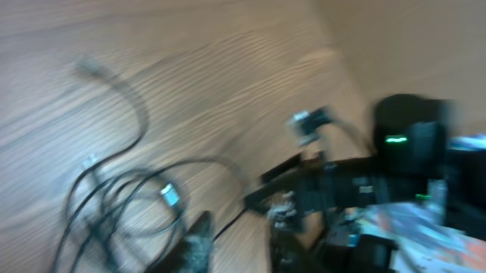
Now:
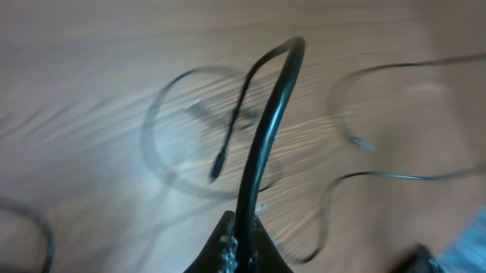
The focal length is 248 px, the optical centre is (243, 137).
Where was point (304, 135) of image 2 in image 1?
[195, 131]
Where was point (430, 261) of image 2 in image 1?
[346, 216]
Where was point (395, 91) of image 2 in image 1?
[289, 64]
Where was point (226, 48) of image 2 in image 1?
[72, 51]
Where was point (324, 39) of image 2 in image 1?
[202, 22]
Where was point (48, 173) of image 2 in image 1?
out of view
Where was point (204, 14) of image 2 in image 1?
[27, 11]
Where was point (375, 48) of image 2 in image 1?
[261, 24]
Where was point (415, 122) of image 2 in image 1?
[314, 90]
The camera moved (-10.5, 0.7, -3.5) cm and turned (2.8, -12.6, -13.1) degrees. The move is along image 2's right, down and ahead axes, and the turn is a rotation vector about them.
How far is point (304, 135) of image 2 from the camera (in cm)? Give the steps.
Same point in image 1: (195, 131)
Lens distortion: small
With the camera's turn undone = (195, 131) rotated by (-2.8, 12.6, 13.1) degrees = (251, 139)
Shift in x = 251 - 304 = -53 px
Pixels from centre = 251 - 243 = 8 px
Depth = (focal length * move right - pixels from centre * move ahead) / shift = (248 * (-10.5) - 8 * (-3.5)) / (-53) = (-2604 - (-28)) / (-53) = -2576 / (-53) = 48.6 cm
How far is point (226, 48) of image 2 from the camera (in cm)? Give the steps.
Same point in image 1: (72, 51)
Lens distortion: small
With the camera's turn undone = (72, 51) rotated by (-2.8, 12.6, 13.1) degrees = (163, 46)
Shift in x = 163 - 226 = -63 px
Pixels from centre = 163 - 243 = -80 px
Depth = (focal length * move right - pixels from centre * move ahead) / shift = (248 * (-10.5) - (-80) * (-3.5)) / (-63) = (-2604 - 280) / (-63) = -2884 / (-63) = 45.8 cm
